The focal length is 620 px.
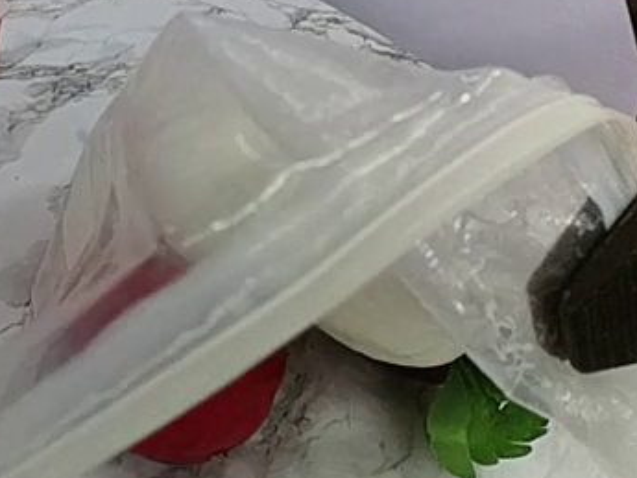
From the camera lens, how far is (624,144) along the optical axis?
8.8 centimetres

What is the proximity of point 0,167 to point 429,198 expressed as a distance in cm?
26.1

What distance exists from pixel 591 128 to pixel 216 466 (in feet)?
0.565

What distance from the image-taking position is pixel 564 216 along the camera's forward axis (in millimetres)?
90

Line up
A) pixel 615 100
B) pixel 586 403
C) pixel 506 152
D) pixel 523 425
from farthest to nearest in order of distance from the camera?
1. pixel 615 100
2. pixel 523 425
3. pixel 586 403
4. pixel 506 152

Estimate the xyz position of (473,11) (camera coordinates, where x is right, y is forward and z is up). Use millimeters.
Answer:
(172, 639, 248)

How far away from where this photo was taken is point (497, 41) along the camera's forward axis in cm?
64.0

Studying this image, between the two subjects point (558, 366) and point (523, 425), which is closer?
point (558, 366)

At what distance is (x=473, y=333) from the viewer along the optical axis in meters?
0.094

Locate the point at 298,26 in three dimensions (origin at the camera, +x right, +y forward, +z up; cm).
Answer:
(-1.7, 57.3, 20.3)

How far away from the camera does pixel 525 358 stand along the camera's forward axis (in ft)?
0.317

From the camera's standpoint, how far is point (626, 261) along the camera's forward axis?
86mm

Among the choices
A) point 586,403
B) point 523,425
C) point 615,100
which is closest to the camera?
point 586,403

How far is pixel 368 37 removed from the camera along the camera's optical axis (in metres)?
0.631

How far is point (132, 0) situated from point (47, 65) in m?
0.155

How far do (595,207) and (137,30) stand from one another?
1.387 ft

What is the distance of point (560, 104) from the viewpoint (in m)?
0.081

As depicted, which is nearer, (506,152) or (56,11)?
(506,152)

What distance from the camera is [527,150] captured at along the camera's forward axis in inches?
3.11

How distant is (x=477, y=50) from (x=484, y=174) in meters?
0.629

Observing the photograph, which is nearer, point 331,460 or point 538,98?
point 538,98

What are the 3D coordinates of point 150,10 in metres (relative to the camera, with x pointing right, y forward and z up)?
(-0.135, 0.480, 0.191)

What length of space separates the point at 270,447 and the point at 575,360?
0.153m
